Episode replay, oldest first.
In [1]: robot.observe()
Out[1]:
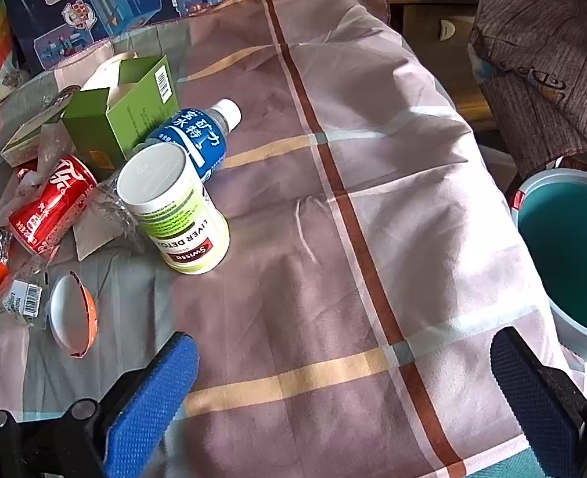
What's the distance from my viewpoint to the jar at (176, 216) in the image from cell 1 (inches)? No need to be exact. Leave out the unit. 8
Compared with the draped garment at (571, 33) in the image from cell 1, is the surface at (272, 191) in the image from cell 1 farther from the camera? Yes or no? No.
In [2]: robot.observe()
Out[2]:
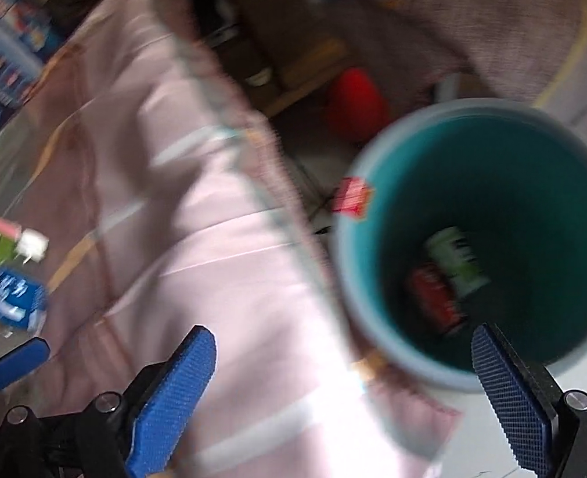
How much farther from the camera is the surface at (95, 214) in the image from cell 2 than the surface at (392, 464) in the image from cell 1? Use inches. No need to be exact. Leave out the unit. 5
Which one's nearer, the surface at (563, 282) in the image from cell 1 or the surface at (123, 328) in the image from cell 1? surface at (123, 328) in the image from cell 1
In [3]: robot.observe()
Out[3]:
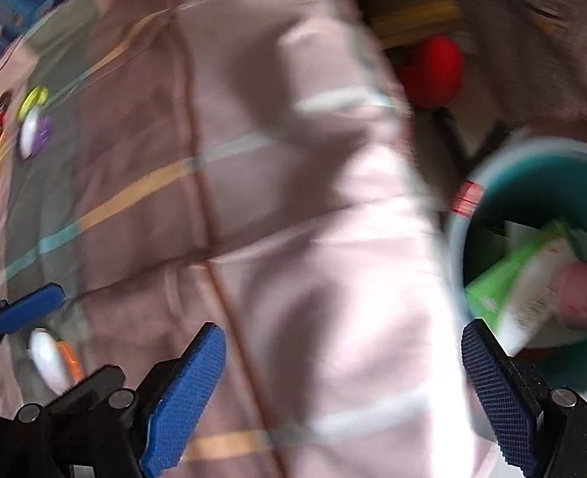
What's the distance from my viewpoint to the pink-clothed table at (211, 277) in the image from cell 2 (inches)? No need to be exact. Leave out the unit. 8
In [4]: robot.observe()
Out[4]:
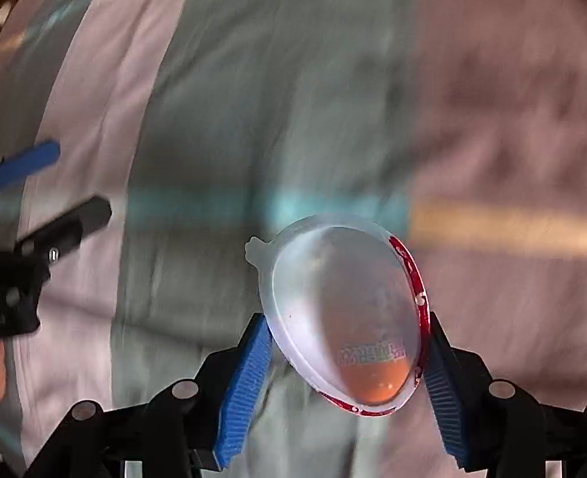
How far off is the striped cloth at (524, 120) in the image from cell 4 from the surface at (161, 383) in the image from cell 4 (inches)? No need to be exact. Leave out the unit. 9
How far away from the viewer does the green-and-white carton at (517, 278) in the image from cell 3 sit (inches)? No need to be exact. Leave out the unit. 11
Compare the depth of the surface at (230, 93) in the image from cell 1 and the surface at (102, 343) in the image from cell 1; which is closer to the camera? surface at (102, 343) in the image from cell 1
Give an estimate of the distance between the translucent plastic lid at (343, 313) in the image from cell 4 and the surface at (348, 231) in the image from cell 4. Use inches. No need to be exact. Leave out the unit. 1
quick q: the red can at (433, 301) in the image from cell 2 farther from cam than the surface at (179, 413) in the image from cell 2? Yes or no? Yes.
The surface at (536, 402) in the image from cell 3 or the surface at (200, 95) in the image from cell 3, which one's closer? surface at (536, 402) in the image from cell 3
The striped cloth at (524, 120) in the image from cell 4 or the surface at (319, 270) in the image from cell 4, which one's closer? surface at (319, 270) in the image from cell 4
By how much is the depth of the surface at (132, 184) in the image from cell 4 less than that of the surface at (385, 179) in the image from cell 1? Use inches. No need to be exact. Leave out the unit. 3
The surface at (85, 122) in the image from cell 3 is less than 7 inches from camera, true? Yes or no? No.
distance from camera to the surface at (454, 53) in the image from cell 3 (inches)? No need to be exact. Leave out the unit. 24
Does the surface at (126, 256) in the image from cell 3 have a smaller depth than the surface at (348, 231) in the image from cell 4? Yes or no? No.
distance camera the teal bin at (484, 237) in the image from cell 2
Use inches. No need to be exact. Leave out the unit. 15
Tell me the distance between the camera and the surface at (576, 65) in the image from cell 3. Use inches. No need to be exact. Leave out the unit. 9
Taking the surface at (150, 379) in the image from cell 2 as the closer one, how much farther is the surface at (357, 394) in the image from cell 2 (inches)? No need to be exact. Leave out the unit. 4
